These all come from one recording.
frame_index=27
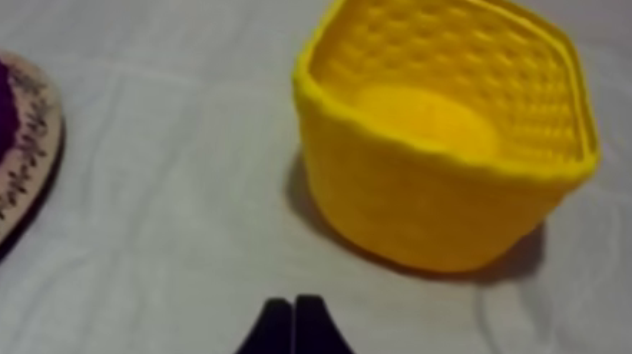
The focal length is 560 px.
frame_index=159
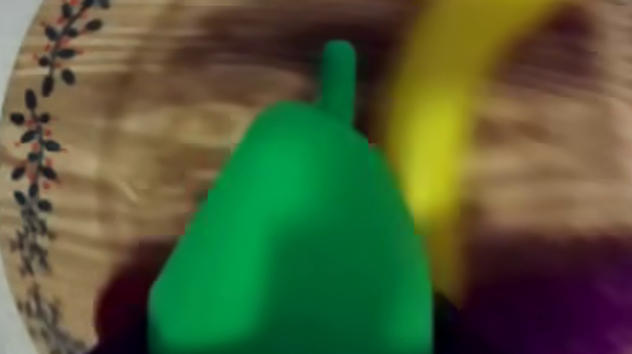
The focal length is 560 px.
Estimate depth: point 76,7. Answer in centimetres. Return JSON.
{"result_cm": 20.5}
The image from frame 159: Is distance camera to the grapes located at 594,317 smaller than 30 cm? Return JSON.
{"result": true}
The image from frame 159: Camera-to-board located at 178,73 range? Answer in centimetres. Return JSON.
{"result_cm": 21.0}
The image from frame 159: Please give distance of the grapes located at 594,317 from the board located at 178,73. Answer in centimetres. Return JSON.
{"result_cm": 17.6}
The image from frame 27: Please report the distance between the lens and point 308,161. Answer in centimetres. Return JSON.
{"result_cm": 32.5}
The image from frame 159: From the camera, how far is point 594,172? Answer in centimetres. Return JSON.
{"result_cm": 20.7}
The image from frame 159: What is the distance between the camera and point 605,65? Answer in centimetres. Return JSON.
{"result_cm": 20.2}
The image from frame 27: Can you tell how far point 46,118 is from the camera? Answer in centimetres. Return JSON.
{"result_cm": 37.6}
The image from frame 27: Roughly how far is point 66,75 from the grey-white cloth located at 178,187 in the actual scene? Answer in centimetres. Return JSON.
{"result_cm": 16.6}
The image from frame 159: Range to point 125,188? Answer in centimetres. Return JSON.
{"result_cm": 21.0}
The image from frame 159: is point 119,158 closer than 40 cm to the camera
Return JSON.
{"result": true}
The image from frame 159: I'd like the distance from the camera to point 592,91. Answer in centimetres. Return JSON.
{"result_cm": 20.4}
